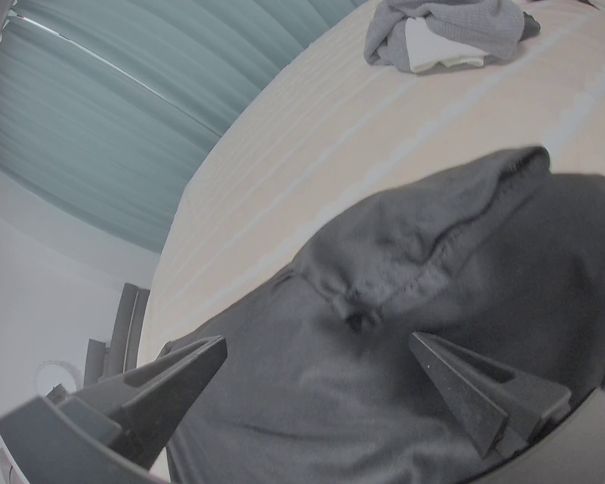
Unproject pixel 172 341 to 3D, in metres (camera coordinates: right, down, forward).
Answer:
(-0.246, 0.187, 0.319)

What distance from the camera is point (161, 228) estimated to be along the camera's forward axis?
1857 mm

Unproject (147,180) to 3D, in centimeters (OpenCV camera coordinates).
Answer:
(-131.1, -50.3, 140.4)

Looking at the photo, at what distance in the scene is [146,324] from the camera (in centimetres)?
63.8

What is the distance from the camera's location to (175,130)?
3.758 feet

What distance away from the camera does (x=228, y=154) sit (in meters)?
0.606

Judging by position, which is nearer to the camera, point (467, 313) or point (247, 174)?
point (467, 313)

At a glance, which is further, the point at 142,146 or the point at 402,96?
the point at 142,146

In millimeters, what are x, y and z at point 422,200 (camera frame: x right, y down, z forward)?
(76, -26, 113)

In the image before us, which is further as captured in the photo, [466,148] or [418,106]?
[418,106]

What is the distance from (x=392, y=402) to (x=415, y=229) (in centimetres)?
9.7

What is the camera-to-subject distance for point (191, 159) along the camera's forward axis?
1.349 meters

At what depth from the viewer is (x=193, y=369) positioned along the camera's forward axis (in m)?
0.066

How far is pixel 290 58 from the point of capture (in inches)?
36.02

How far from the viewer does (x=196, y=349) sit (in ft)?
0.248

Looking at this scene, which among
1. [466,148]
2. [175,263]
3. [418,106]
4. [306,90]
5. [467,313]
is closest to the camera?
[467,313]

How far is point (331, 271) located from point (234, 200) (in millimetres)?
288

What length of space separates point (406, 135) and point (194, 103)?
142.3 cm

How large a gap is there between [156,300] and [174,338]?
0.356 m

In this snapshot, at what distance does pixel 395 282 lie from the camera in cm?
10.7

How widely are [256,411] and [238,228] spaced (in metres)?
0.238

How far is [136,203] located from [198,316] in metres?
1.933

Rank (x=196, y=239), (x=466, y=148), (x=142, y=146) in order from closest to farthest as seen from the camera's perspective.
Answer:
(x=466, y=148) → (x=196, y=239) → (x=142, y=146)
